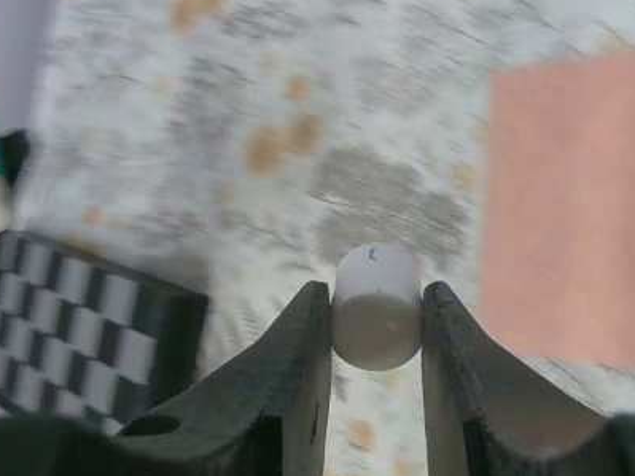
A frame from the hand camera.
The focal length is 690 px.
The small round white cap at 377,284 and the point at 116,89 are 59 cm apart.
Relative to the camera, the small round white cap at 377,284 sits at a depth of 14 cm.
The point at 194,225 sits 57 cm from the camera.
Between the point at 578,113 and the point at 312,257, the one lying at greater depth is the point at 312,257.
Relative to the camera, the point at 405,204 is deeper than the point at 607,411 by 10 cm.
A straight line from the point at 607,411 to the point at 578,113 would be 16 cm long.
